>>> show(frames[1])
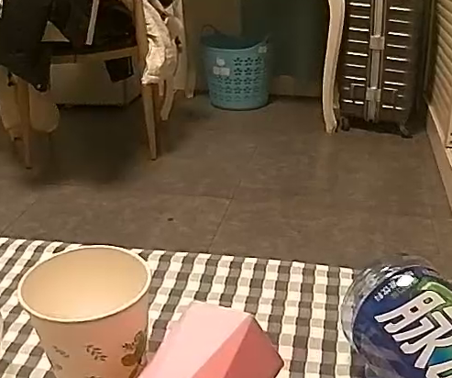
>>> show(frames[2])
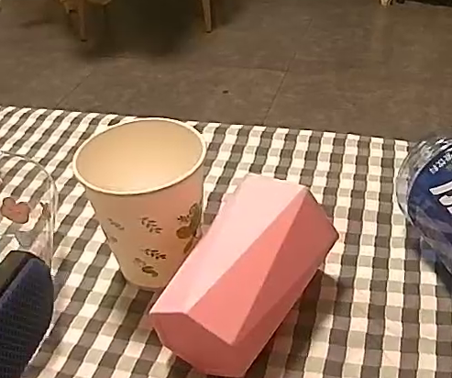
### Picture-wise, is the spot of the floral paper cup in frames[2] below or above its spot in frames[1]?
above

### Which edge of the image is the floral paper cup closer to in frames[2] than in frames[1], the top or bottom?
top

